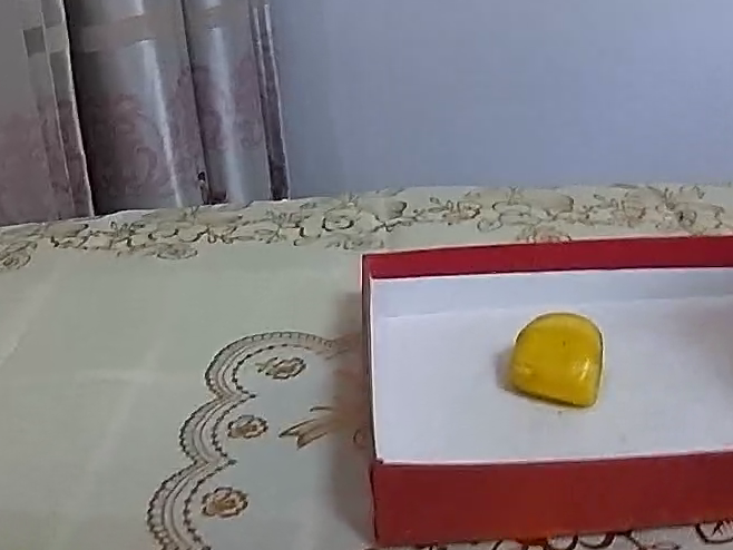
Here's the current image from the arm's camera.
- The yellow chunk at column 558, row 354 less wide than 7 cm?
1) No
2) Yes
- 2) Yes
